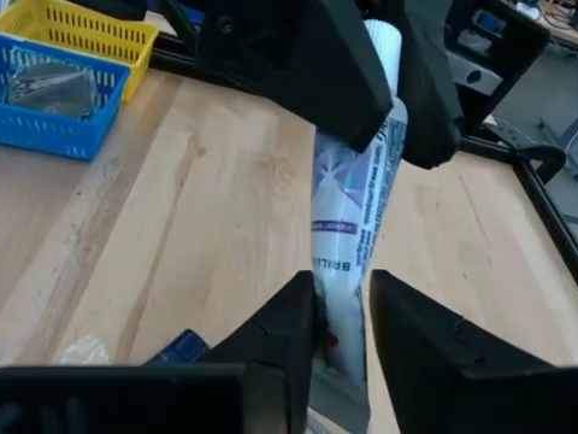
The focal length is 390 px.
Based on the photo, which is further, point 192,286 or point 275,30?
point 192,286

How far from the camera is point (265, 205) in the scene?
0.42 meters

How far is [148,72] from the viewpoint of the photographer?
53.0cm

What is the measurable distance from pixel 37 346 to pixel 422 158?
0.29 meters

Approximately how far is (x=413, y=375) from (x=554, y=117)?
373.3 cm

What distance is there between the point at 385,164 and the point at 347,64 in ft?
0.08

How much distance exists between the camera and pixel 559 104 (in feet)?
10.69

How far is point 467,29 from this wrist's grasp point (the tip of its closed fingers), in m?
0.12

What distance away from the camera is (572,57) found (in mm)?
4370

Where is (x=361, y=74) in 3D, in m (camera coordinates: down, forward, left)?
(-0.030, 0.081, -0.015)

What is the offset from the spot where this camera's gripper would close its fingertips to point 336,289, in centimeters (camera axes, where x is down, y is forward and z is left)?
(-0.2, -1.5, 0.3)

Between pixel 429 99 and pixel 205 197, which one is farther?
pixel 205 197

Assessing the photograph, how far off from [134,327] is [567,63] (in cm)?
538.5

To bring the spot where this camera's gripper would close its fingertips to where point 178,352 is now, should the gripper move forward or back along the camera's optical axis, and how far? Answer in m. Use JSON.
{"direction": "forward", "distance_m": 0.161}

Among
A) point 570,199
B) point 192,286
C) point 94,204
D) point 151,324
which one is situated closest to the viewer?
point 151,324

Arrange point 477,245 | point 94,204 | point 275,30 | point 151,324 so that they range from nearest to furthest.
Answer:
point 275,30
point 151,324
point 94,204
point 477,245

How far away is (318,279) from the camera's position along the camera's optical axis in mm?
100

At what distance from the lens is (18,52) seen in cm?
41.3

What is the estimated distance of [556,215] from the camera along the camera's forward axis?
1.759 ft

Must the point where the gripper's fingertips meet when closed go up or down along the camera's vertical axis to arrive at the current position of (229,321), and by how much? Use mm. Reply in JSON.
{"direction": "down", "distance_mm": 66}

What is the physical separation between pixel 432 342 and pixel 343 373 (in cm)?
4.3

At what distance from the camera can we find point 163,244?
355 mm

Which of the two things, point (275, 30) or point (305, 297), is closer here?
point (305, 297)

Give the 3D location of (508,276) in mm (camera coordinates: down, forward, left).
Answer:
(70, 447, -259)

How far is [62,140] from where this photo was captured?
37.2 centimetres

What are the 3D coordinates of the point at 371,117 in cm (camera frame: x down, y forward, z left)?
(-2.1, 8.0, -1.7)

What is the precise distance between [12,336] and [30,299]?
30 millimetres
